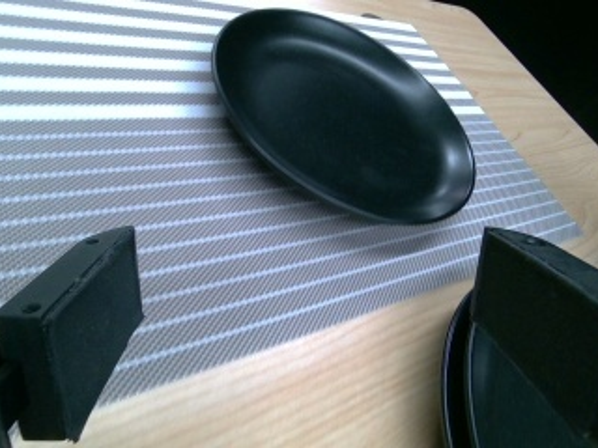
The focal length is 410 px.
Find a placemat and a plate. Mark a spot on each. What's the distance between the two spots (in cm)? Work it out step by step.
Placemat: pixel (109, 150), depth: about 22.1 cm
Plate: pixel (341, 116), depth: about 31.3 cm
Gap across the image: about 14.9 cm
Depth gap = 31.3 - 22.1 = 9.2 cm
Straight-line distance = sqrt(gap across the image^2 + depth gap^2) = sqrt(14.9^2 + 9.2^2) = 17.5 cm
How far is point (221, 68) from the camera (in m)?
0.259
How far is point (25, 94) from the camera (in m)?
0.219
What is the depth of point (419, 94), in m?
0.347
